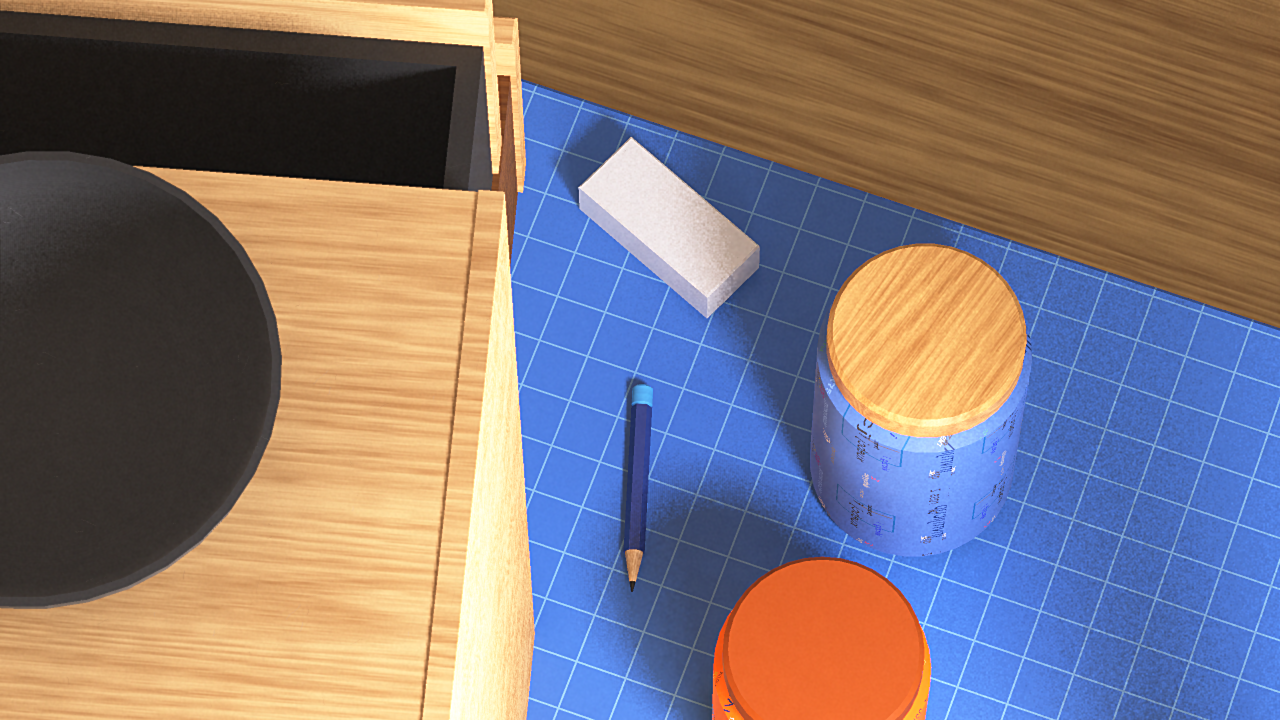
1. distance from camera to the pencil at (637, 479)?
around 6.7 ft
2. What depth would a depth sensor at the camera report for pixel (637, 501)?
around 6.7 ft
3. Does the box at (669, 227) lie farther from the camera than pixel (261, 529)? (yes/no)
yes
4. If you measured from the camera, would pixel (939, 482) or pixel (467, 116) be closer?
pixel (467, 116)
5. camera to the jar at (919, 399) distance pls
around 6.3 ft
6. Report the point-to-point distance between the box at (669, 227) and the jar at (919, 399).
around 0.6 ft
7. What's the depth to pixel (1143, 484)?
around 6.7 ft
